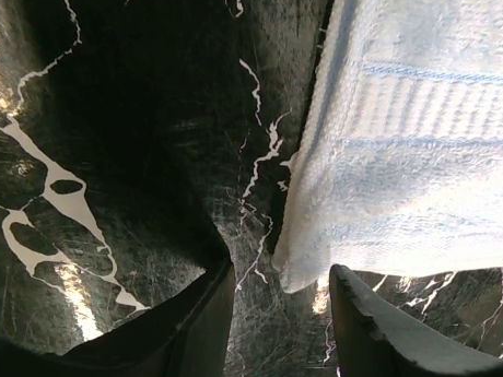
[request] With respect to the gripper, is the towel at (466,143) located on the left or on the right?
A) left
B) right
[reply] B
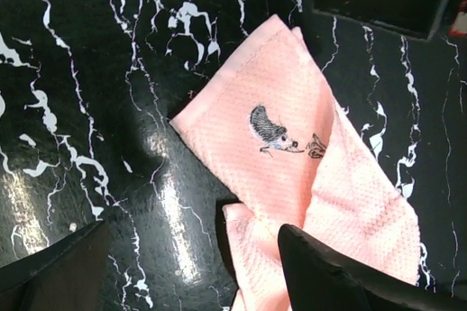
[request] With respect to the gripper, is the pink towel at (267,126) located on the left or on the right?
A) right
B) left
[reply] A
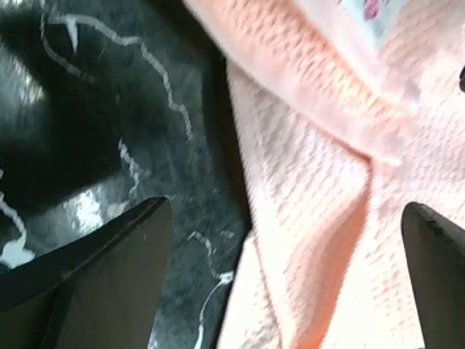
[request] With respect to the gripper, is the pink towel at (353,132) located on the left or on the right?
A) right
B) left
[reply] A
